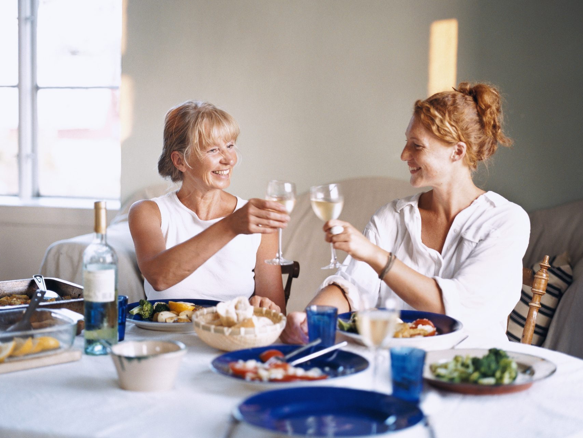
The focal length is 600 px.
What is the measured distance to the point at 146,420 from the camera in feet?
2.78

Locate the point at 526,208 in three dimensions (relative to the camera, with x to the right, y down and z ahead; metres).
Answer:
(1.32, -0.06, 3.34)

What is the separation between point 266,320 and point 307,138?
104 inches

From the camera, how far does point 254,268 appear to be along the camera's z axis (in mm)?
2063

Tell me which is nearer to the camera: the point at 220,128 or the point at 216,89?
the point at 220,128

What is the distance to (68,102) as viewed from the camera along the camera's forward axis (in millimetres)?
4324

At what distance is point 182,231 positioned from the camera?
2012 mm

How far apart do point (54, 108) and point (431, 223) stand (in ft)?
11.1

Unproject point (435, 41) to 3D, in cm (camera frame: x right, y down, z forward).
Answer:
(83, -103, 347)

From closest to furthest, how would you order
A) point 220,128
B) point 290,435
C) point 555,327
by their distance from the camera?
1. point 290,435
2. point 220,128
3. point 555,327

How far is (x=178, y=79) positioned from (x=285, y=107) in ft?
2.45

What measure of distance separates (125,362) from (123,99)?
3353 millimetres

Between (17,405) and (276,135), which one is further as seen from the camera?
(276,135)

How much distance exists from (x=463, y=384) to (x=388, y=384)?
0.13m

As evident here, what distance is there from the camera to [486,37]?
3.37 meters

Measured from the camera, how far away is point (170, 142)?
6.72ft

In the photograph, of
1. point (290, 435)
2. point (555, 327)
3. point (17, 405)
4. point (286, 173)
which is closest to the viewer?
point (290, 435)

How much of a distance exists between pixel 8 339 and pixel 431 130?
1.25 metres

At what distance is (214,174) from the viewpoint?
196 centimetres

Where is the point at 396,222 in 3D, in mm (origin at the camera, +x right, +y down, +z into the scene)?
(332, 10, 1882)

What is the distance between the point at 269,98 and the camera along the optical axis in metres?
3.79

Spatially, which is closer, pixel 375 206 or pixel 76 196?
pixel 375 206

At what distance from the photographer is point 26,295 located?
5.24ft
